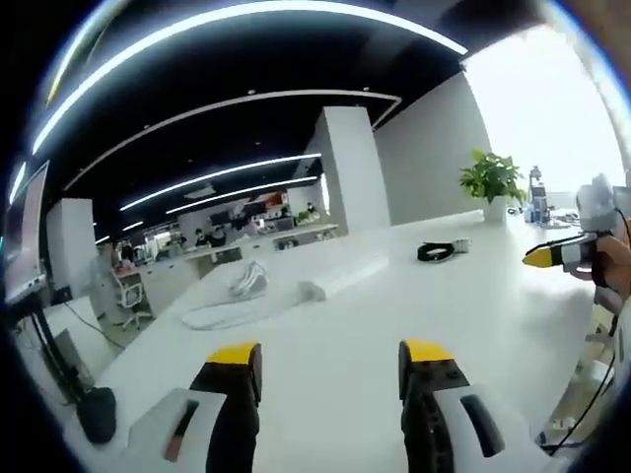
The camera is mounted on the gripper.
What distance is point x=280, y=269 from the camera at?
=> I'd estimate 24.9in.
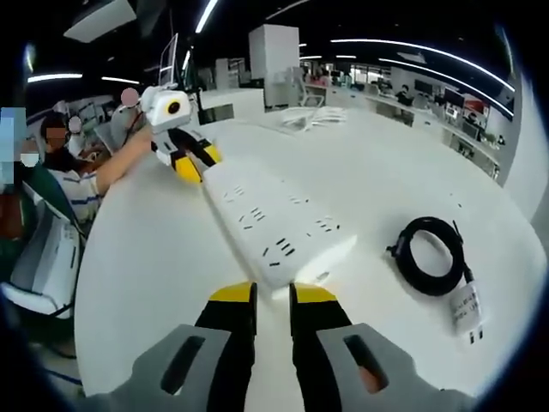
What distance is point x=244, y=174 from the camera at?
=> I'd estimate 9.3in.
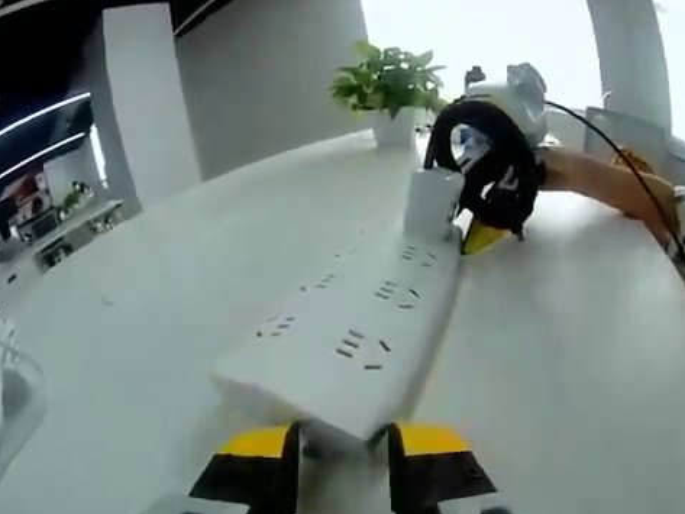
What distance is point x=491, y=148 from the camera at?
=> I'd estimate 10.9in.
